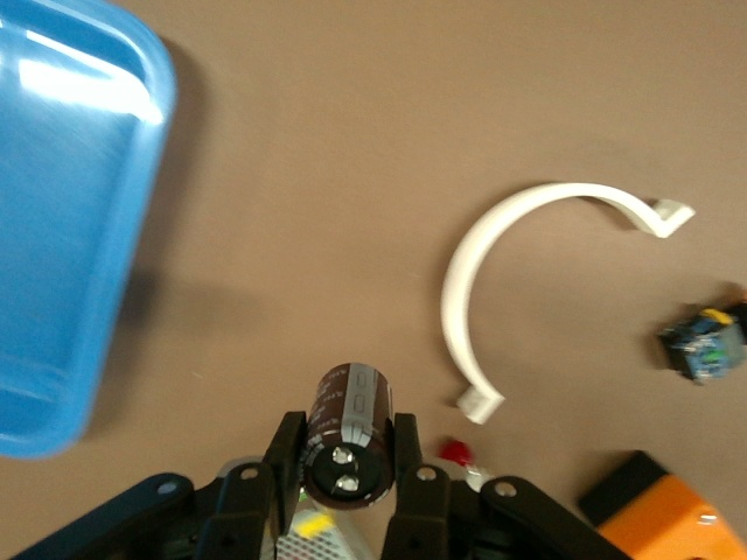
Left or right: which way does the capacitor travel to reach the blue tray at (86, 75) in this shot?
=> left
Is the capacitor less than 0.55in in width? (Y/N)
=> N
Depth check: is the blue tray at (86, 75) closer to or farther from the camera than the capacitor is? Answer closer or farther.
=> farther
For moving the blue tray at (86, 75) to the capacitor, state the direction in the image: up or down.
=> down
